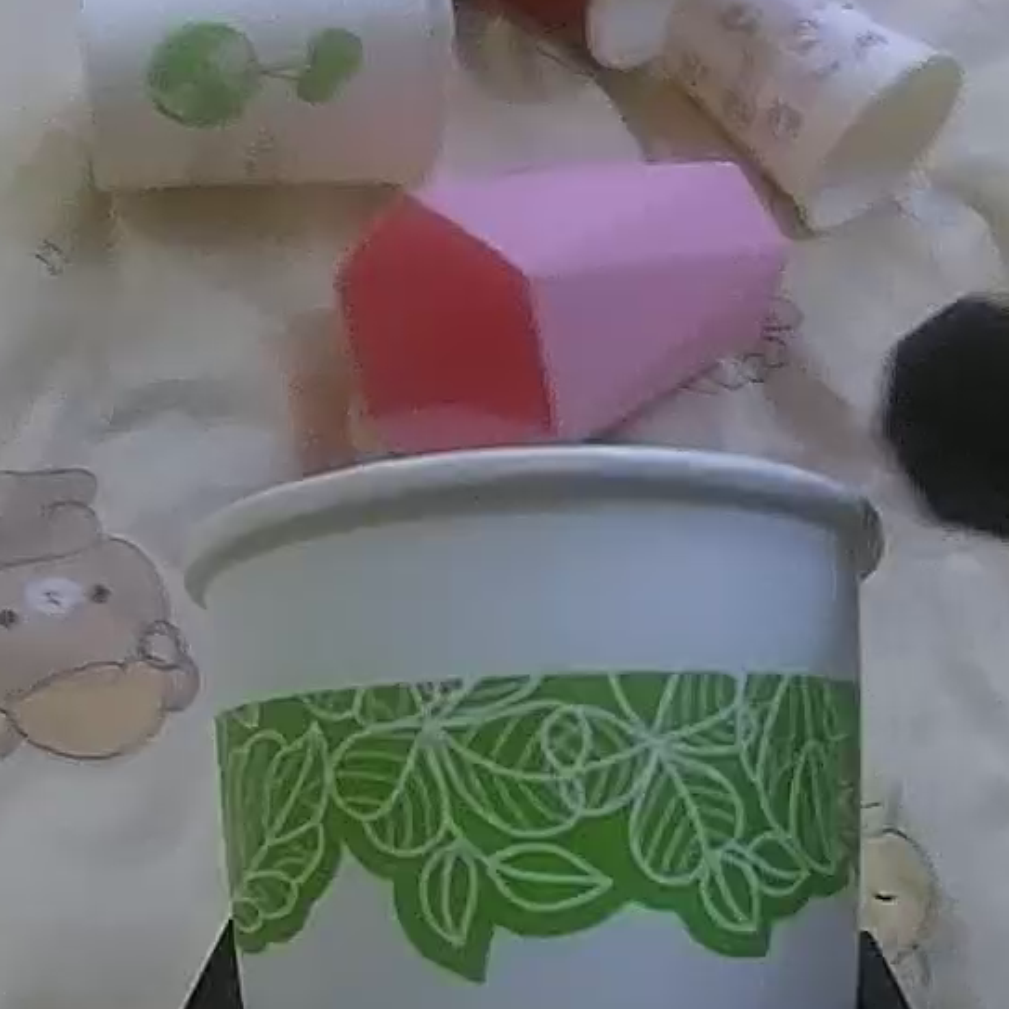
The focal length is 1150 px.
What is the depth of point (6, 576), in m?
0.212
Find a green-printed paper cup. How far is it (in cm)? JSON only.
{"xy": [536, 723], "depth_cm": 8.2}
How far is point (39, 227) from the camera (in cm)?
24.2
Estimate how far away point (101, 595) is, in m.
0.217
